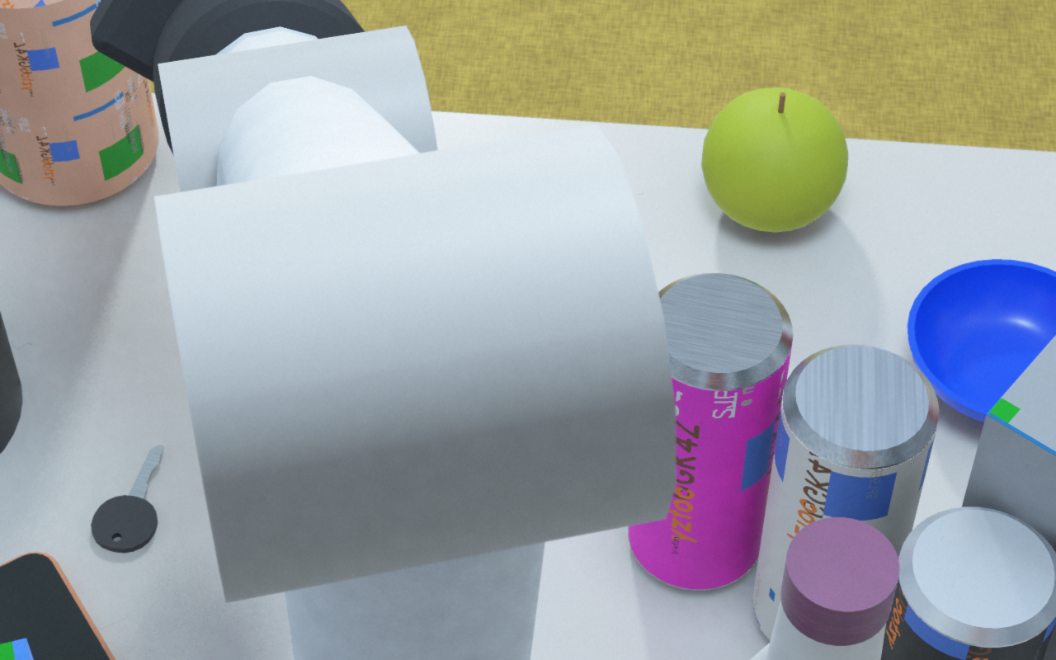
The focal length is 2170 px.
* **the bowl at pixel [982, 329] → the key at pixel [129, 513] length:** 14 inches
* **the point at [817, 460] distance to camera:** 29 inches
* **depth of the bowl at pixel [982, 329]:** 36 inches
